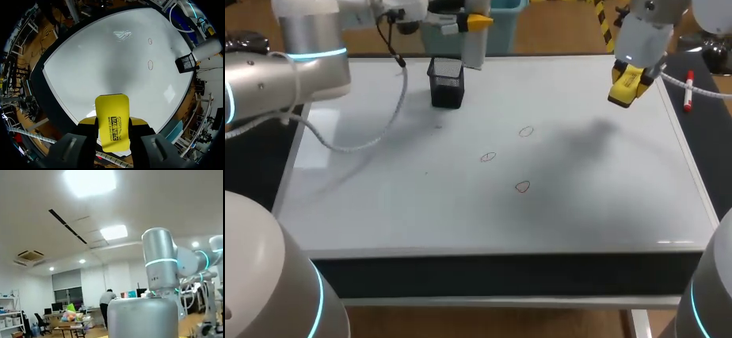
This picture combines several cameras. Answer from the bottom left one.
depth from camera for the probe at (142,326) Somewhere near 0.07 metres.
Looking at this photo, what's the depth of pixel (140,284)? I'd say 4.93 metres.
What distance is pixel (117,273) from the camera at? About 5.20 metres from the camera.
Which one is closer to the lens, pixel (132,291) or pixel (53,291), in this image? Pixel (132,291).
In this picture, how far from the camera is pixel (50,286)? Close to 5.65 metres.
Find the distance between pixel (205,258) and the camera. Maybe 0.52 metres.
